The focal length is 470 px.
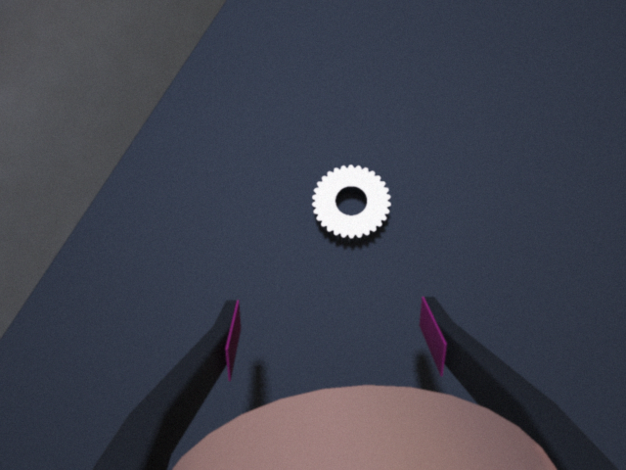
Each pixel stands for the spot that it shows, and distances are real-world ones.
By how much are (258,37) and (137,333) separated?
0.17 meters

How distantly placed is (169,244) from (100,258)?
0.113 feet

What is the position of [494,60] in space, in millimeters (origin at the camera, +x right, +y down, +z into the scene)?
(97, -93, 250)

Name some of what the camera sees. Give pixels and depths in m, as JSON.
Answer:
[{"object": "gear", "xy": [356, 186], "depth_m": 0.222}]

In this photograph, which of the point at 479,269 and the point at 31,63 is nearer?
the point at 479,269

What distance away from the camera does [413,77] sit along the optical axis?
0.25m

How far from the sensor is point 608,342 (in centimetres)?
20.3

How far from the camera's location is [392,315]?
21.1 cm

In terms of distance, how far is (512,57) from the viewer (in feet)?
0.82

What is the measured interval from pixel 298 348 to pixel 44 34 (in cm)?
24.3

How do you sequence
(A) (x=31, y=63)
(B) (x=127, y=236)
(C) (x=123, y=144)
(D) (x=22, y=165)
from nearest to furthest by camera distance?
(B) (x=127, y=236)
(A) (x=31, y=63)
(D) (x=22, y=165)
(C) (x=123, y=144)

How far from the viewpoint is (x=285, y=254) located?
8.78 inches

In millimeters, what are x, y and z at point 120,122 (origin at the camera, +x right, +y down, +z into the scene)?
(-156, -91, 379)

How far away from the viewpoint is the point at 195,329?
0.21 m

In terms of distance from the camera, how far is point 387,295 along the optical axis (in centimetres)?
21.4

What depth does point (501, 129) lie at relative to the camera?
0.777ft

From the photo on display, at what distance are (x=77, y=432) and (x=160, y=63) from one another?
0.987 feet

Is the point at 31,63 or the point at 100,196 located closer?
the point at 100,196
